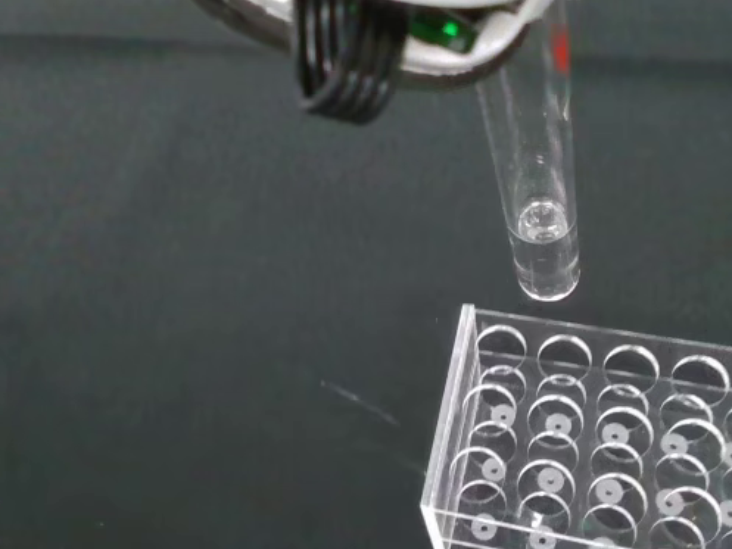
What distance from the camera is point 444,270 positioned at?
0.445 meters

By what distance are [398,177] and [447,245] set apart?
5.1 centimetres

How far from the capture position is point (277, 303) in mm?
449

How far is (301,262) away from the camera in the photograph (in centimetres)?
46.0

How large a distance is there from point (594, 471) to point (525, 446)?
1.19 inches

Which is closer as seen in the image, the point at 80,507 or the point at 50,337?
the point at 80,507

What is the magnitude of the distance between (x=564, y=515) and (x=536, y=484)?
1.7 centimetres

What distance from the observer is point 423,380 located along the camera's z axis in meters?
0.417

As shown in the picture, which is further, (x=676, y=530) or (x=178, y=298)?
(x=178, y=298)

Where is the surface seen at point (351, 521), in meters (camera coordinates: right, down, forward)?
(-0.006, 0.106, 0.389)

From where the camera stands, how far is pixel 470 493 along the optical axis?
0.383 meters

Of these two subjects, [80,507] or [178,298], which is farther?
[178,298]

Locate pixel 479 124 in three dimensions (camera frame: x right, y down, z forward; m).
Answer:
(0.062, -0.082, 0.488)

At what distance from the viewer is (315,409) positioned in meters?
0.418

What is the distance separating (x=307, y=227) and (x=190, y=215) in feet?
0.215

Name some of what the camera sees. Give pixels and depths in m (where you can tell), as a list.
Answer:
- clear test tube (539,187)
- rack (642,465): 0.379 m

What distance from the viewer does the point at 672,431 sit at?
0.384m

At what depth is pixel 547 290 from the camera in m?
0.409
